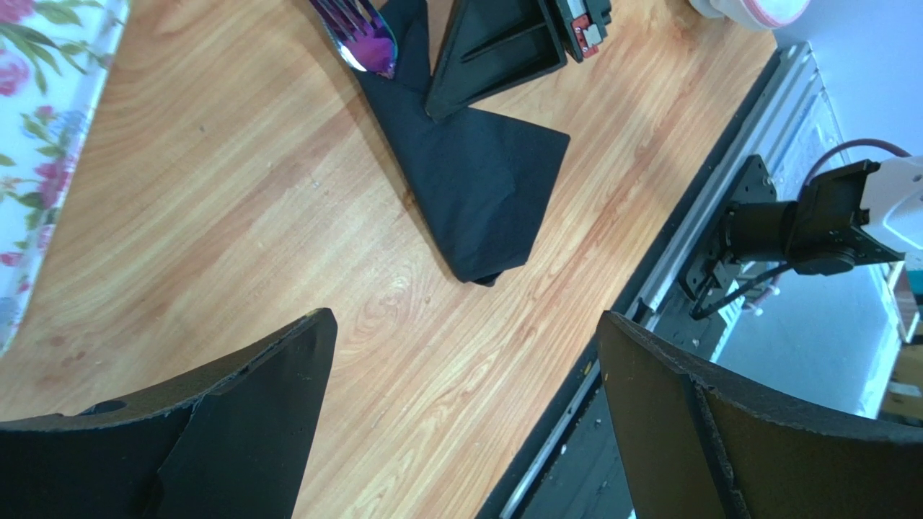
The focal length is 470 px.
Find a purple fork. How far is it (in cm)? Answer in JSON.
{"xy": [360, 34], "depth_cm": 27.9}
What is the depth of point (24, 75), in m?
0.207
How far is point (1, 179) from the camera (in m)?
0.205
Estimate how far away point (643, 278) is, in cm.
45.3
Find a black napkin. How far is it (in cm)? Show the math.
Position in the image: (479, 159)
Endpoints: (371, 73), (537, 230)
Apparent size = √((537 - 371)² + (230 - 73)²) = 228 px
Real size ≈ 16.4 cm
Distance = focal length · real size / apparent size = 470 · 16.4 / 228 = 33.8 cm
